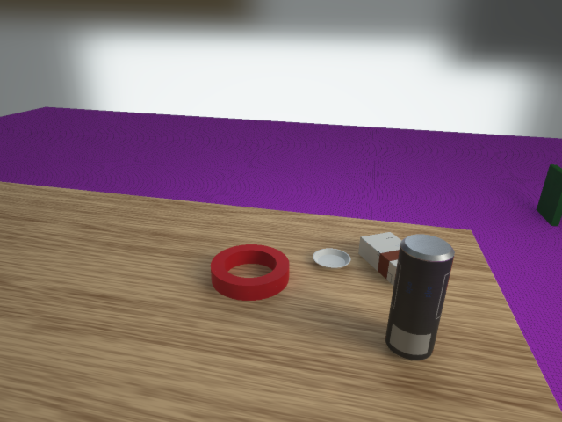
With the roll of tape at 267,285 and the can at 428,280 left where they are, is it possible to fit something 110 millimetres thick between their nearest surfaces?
yes

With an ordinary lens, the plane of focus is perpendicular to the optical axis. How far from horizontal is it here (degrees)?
around 66°

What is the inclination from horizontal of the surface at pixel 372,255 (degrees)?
around 89°

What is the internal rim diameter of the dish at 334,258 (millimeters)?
around 55 millimetres

